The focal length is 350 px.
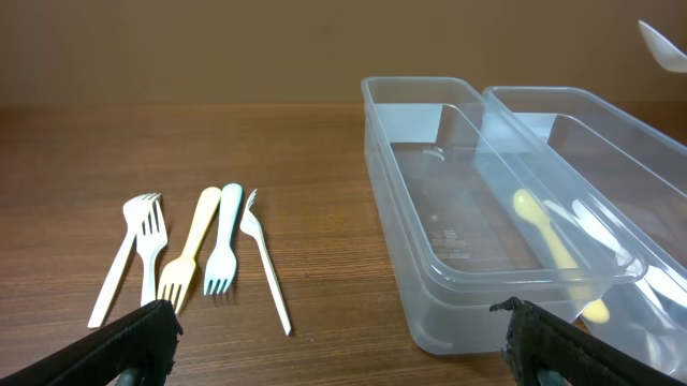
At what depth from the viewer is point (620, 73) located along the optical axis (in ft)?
2.06

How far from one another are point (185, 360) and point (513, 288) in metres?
0.22

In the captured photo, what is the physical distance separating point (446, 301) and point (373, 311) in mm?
92

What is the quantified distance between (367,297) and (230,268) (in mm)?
120

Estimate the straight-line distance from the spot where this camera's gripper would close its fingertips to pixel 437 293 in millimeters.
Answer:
117

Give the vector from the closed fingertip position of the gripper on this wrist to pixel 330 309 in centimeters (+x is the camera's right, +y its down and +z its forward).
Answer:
(-1.0, 5.9, 18.4)

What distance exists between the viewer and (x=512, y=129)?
0.34m

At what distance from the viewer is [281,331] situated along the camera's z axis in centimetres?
26.2

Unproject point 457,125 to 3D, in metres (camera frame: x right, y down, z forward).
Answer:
(0.147, -0.088, 0.449)

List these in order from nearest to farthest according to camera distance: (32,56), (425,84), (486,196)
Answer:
(486,196), (425,84), (32,56)

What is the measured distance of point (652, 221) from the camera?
344 mm

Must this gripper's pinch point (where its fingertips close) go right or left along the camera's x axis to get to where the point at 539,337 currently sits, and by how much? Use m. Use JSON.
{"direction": "right", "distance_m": 0.046}

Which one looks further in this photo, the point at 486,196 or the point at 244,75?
the point at 244,75

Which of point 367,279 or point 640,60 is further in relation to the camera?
point 640,60

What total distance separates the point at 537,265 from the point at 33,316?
423 millimetres

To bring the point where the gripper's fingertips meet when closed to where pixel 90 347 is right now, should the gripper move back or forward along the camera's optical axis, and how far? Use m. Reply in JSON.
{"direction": "back", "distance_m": 0.029}

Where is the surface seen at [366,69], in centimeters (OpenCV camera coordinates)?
(3.7, -20.8, 58.1)

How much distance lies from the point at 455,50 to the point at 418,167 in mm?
256

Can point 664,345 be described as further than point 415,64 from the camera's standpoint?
No

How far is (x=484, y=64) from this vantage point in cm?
59.5

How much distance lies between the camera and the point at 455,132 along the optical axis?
0.46 meters

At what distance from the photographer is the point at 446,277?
187mm

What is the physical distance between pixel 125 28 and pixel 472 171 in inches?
21.06

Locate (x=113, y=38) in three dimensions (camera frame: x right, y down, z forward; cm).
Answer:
(-34.5, -23.3, 51.4)

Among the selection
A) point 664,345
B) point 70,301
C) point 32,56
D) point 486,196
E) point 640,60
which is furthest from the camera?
point 640,60

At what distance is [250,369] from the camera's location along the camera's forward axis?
239 millimetres

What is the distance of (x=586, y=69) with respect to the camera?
24.32 inches
